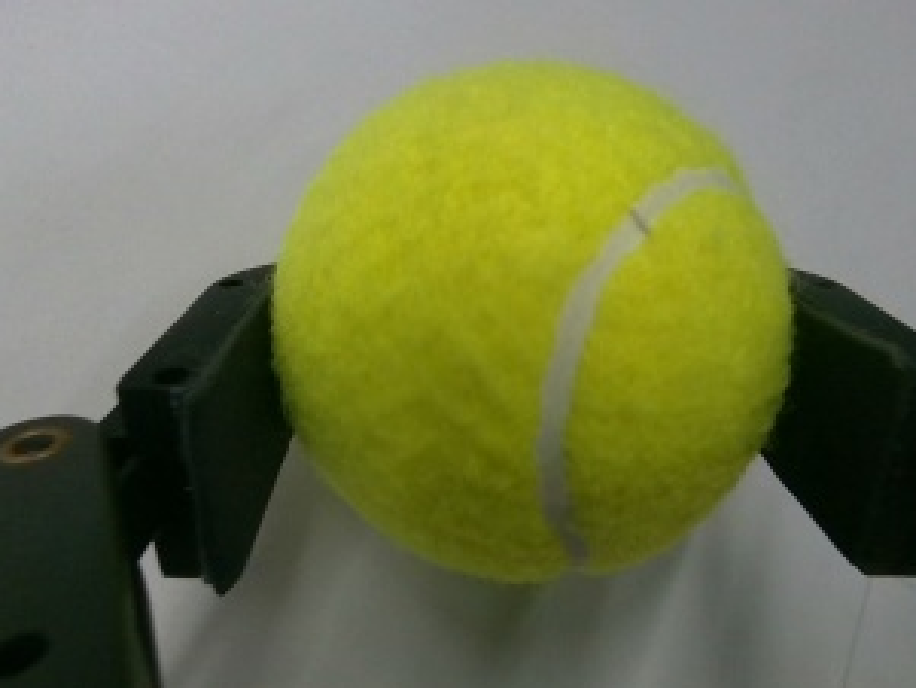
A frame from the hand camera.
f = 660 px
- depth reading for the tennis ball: 6.6 cm
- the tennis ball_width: 6.2 cm
